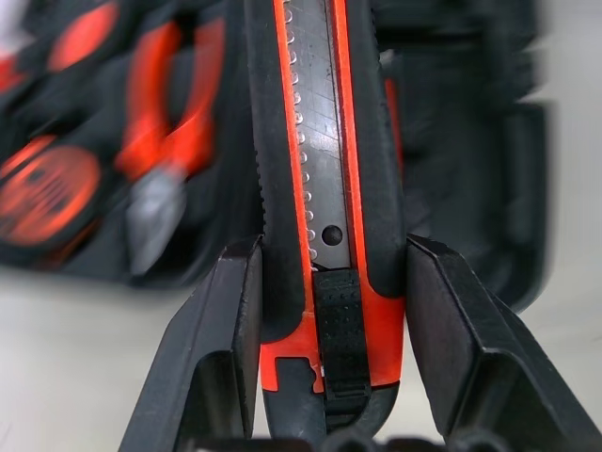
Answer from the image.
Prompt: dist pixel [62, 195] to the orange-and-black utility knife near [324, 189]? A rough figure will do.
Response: 6 inches.

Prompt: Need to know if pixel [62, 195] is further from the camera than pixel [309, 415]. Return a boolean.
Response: True

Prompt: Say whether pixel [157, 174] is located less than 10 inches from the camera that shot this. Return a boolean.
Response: True

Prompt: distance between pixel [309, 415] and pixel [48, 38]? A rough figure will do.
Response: 9 inches.

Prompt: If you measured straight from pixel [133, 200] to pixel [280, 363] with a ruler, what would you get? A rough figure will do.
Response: 5 inches.

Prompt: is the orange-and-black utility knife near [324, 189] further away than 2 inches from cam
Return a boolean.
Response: True

